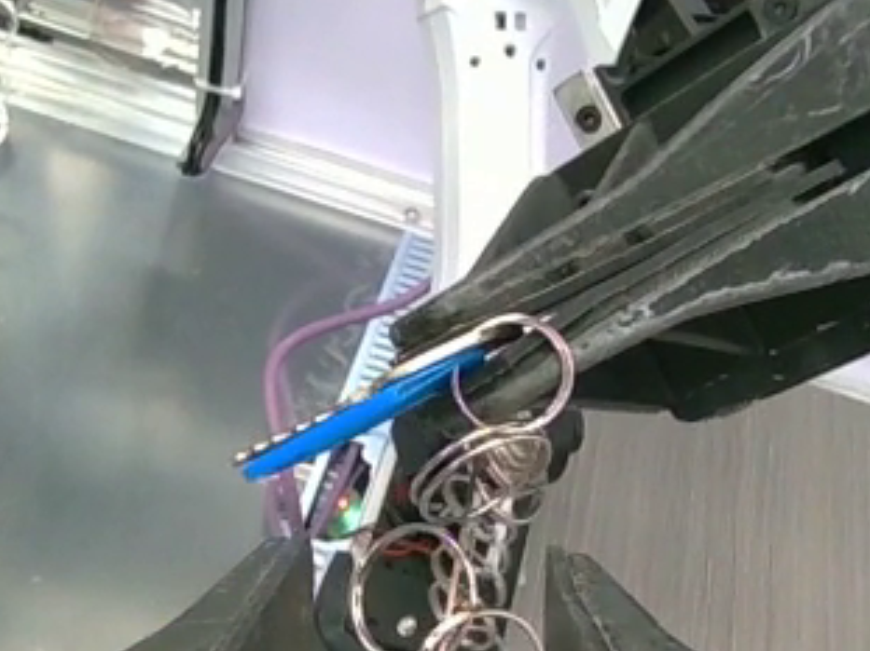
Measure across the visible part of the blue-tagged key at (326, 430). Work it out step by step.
Real size ≈ 4.2 cm
Endpoints: (243, 476), (481, 346)
Size in the image = √((481 - 243)² + (476 - 346)²) = 271 px
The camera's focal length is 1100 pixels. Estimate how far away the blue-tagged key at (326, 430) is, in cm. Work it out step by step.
Distance from the camera = focal length · real size / size in the image = 1100 · 4.2 / 271 = 17.0 cm
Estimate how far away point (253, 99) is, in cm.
84.4
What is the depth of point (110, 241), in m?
0.767
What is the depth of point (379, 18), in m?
0.771
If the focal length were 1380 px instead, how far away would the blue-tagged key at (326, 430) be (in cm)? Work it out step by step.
Distance from the camera = focal length · real size / size in the image = 1380 · 4.2 / 271 = 21.4 cm
